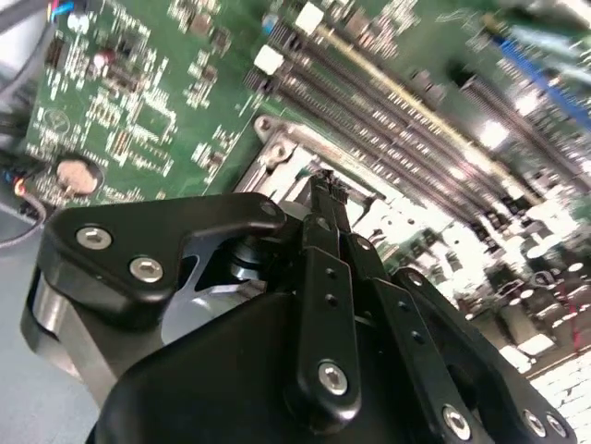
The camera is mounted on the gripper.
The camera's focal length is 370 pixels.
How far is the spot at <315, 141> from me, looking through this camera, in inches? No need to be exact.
Maybe 7 inches.
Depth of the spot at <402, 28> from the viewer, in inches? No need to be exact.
It's 6 inches away.
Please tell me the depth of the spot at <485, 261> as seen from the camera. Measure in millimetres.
Close to 215 millimetres.
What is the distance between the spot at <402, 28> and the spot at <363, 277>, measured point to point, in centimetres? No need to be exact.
Somewhere around 11 centimetres.
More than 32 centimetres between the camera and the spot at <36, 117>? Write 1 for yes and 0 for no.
0
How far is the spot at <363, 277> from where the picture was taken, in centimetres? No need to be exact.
I'd say 11 centimetres.
